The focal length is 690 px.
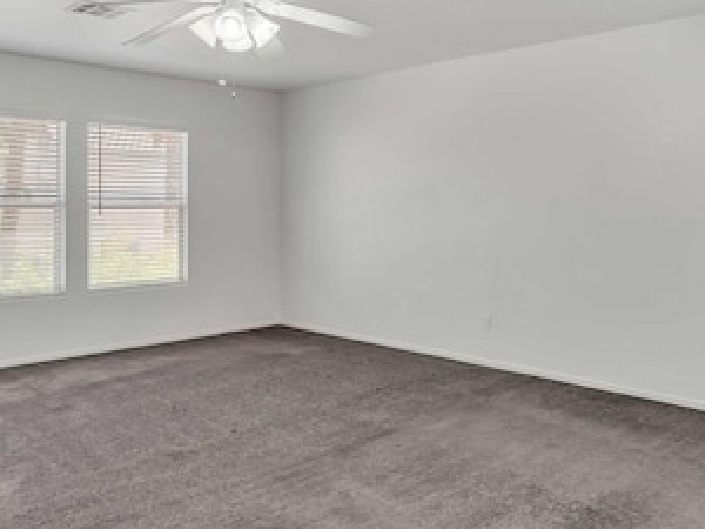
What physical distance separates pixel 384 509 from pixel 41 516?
1.46 meters

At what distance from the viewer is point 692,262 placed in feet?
14.1

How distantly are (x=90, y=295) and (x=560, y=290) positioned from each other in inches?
161

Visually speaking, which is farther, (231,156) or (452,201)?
(231,156)

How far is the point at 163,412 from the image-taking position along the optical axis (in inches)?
185

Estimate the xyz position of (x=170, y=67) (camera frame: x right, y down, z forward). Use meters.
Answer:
(-1.58, -1.76, 6.16)

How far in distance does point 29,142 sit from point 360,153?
285 centimetres

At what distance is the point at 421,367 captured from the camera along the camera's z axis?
18.6 ft

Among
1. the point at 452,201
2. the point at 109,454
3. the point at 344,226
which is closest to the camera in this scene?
the point at 109,454

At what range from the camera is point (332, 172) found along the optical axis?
23.0 feet

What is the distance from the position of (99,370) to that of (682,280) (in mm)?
4518

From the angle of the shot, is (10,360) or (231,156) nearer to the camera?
(10,360)

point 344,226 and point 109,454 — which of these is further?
point 344,226

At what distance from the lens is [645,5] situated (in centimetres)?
399

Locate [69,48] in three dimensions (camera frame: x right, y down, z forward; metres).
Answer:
(-2.17, -1.70, 5.50)

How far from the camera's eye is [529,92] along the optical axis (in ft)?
17.0

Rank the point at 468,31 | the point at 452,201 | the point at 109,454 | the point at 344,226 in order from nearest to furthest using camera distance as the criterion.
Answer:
the point at 109,454
the point at 468,31
the point at 452,201
the point at 344,226

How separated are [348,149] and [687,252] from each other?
3.52 metres

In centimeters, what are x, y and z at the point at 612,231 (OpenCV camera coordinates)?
(187, -24, 473)

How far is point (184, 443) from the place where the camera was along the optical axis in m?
4.09

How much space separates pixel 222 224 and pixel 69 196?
1.50 m

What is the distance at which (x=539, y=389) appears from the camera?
4934mm

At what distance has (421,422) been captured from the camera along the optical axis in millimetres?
4316
